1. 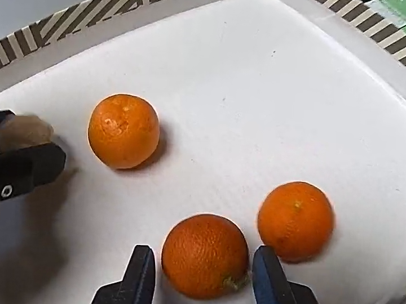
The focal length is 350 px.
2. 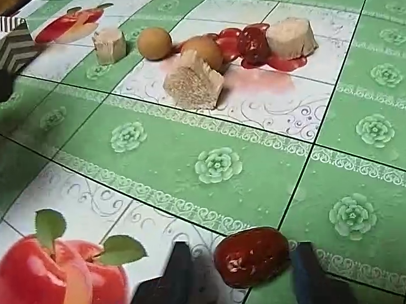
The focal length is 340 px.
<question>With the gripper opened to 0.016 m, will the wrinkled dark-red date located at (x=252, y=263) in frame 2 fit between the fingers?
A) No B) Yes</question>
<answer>A) No</answer>
